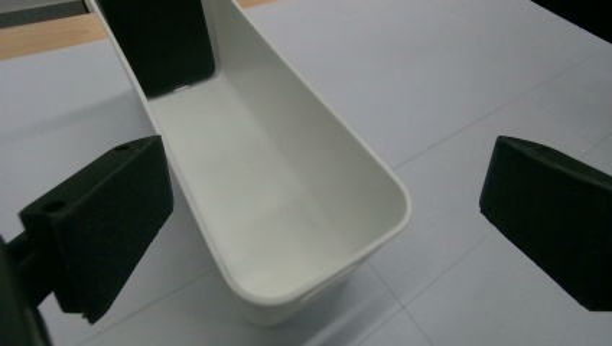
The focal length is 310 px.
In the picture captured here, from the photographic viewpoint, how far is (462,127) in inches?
13.06

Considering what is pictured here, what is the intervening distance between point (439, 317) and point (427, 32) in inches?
14.91

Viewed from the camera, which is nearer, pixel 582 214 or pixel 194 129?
pixel 582 214

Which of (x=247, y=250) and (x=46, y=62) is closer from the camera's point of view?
(x=247, y=250)

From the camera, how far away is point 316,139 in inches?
8.44

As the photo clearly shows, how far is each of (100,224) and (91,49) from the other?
36.1 cm

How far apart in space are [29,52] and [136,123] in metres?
0.195

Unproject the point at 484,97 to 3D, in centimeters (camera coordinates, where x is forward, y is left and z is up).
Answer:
(36.7, -21.0, 9.0)

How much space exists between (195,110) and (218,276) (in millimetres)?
161

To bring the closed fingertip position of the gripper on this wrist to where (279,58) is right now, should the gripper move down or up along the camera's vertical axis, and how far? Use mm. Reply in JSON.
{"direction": "up", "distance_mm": 73}

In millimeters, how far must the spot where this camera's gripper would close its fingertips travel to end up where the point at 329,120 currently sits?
89

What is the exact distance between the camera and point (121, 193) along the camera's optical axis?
0.069 m

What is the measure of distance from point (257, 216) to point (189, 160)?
7.9 cm

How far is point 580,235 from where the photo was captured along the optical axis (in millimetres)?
63

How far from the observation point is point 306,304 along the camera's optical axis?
211 mm

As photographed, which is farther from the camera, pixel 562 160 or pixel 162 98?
pixel 162 98

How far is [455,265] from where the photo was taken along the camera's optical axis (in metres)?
0.241

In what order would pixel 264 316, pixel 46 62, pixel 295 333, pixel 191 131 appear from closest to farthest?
pixel 264 316, pixel 295 333, pixel 191 131, pixel 46 62

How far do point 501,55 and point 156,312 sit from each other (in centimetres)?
49.5

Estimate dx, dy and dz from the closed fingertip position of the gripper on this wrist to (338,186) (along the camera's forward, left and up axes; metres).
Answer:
(0.107, -0.017, -0.014)

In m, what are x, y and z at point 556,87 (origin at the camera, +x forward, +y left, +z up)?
(0.397, -0.320, 0.110)

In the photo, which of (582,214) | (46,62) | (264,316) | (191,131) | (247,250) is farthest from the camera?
(46,62)

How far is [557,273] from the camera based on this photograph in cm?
6.8

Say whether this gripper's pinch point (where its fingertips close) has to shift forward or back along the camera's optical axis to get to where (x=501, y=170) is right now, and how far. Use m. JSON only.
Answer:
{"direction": "back", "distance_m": 0.026}

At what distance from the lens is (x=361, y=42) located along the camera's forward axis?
1.318ft

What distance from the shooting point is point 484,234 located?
261 mm

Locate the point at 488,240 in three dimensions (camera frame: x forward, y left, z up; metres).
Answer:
(0.258, -0.151, -0.055)
